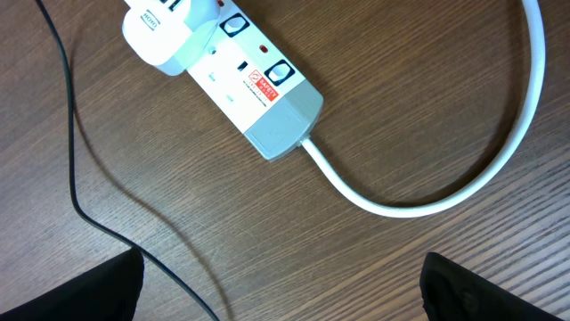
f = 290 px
the depth at point (35, 236)?

10.9 in

the depth at point (257, 276)?

9.6 in

the depth at point (256, 260)?

9.6 in

the depth at point (350, 161)?

9.2 in

the depth at point (82, 157)?

10.7 in

the depth at point (471, 175)?

8.6 in

